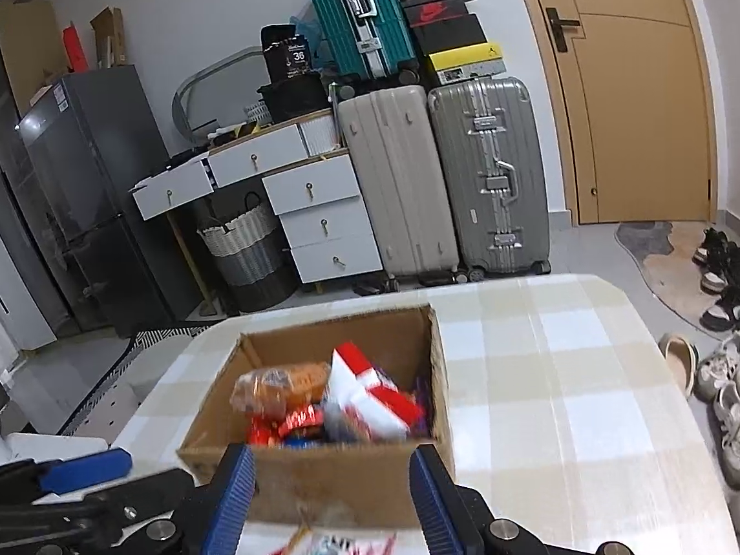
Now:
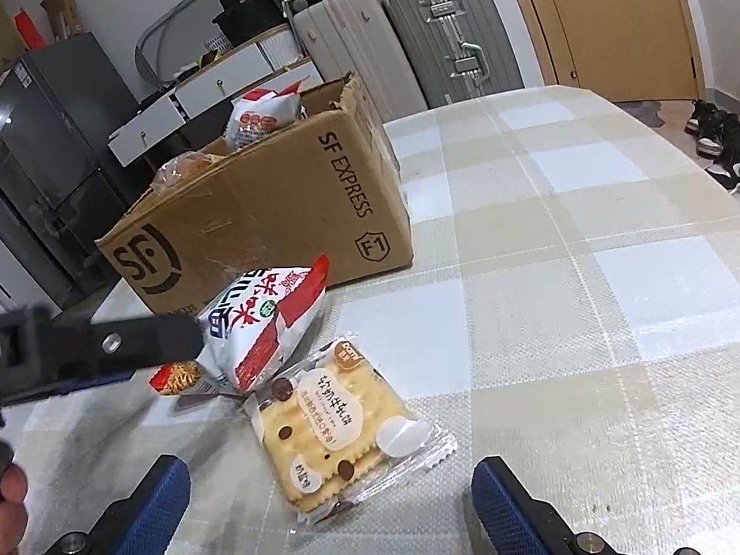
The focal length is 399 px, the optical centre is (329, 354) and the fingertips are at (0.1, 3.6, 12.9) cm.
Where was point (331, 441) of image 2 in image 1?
out of view
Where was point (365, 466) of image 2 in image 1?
out of view
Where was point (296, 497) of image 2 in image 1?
out of view
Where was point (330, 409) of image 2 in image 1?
out of view
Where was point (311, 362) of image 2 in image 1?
out of view
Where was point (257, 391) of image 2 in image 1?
out of view
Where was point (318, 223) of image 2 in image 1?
[389, 497]
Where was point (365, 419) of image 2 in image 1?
out of view
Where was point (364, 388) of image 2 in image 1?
out of view
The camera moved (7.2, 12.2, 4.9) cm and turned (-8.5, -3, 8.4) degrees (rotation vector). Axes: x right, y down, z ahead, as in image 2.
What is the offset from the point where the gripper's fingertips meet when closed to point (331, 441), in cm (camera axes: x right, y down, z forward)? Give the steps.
Match in image 1: out of view, so can't triangulate
Depth ≈ 14.9 cm
Right of the camera = (x - centre x) · depth / focal length = (331 - 329) · 14.9 / 399 = 0.1 cm
Down from the camera = (y - centre y) · depth / focal length = (441 - 354) · 14.9 / 399 = 3.2 cm
From the fingertips = (right, down, depth) - fingertips = (0.1, 3.2, 14.9) - (0.1, 3.6, 12.9) = (0.0, -0.4, 2.0) cm
Between the fingers? no
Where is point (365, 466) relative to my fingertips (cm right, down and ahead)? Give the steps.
Match in image 1: out of view, so can't triangulate
Depth ≈ 13.7 cm
Right of the camera = (x - centre x) · depth / focal length = (365 - 329) · 13.7 / 399 = 1.2 cm
Down from the camera = (y - centre y) · depth / focal length = (466 - 354) · 13.7 / 399 = 3.8 cm
From the fingertips = (right, down, depth) - fingertips = (1.2, 3.8, 13.7) - (0.1, 3.6, 12.9) = (1.1, 0.2, 0.8) cm
Between the fingers? maybe
